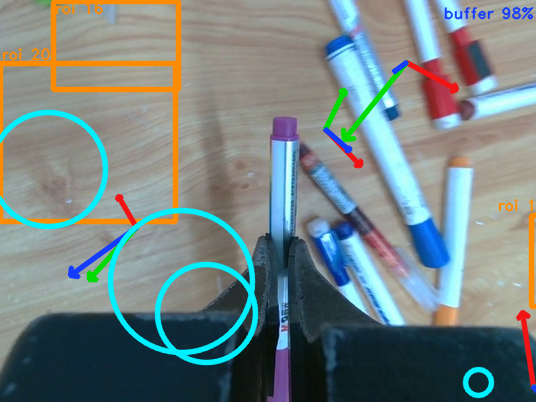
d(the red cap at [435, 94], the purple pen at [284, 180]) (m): 0.132
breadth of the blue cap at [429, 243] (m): 0.016
